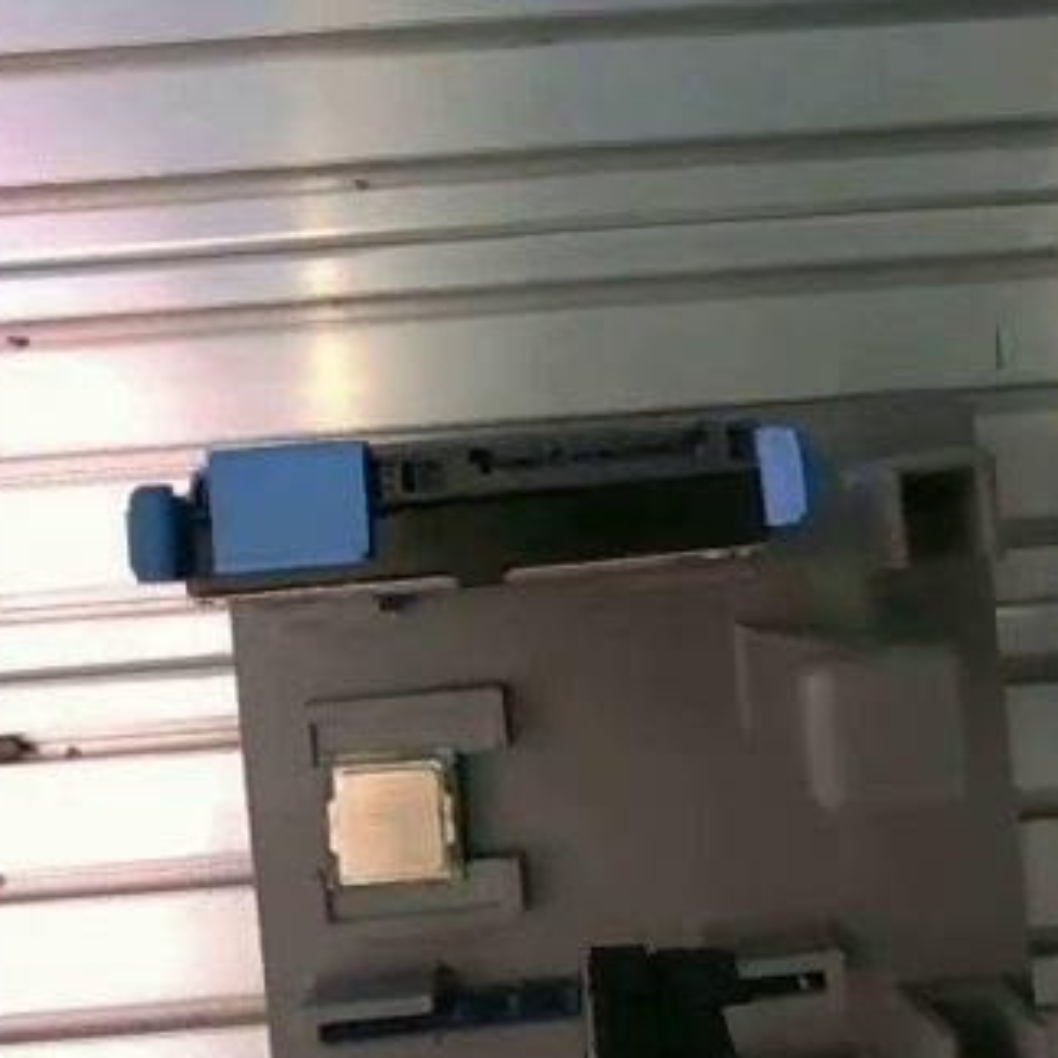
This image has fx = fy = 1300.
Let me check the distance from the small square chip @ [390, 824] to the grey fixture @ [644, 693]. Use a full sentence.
The small square chip and the grey fixture are 7.9 centimeters apart.

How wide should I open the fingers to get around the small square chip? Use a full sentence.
The real width of the small square chip is roughly 3.5 centimeters.

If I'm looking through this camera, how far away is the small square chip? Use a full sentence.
The distance from the camera to the small square chip is 35.3 centimeters.

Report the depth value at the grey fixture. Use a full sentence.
The camera sees the grey fixture at a depth of 36.8 centimeters.

